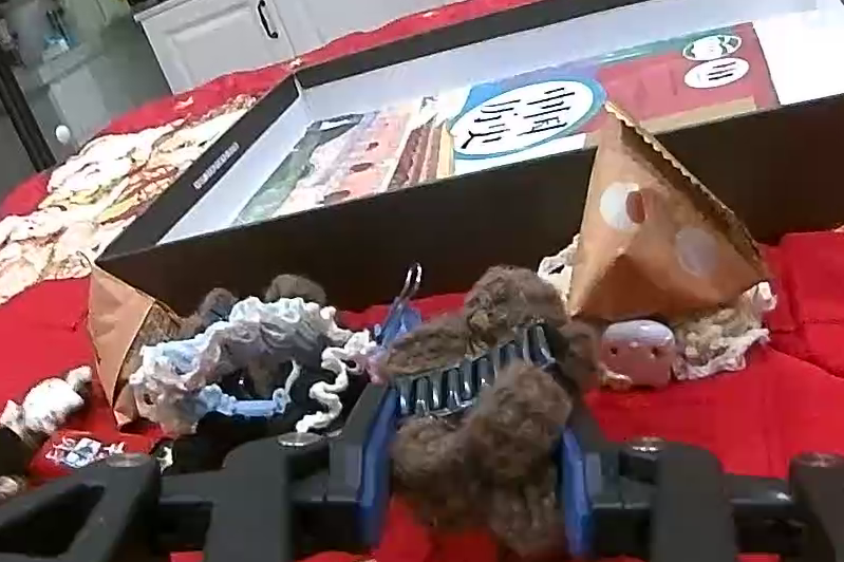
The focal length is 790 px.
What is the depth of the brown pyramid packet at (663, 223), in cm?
19.9
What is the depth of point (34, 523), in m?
0.073
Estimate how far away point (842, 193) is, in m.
0.222
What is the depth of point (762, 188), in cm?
22.8
